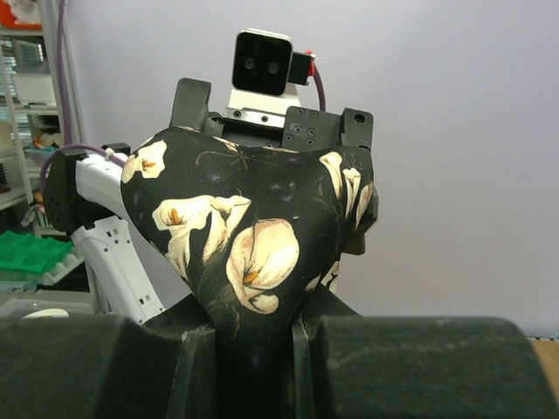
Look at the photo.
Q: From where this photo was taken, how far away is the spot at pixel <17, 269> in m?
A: roughly 1.796 meters
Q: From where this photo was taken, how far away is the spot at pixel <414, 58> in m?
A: roughly 0.612 meters
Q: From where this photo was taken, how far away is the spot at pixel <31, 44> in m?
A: roughly 2.288 meters
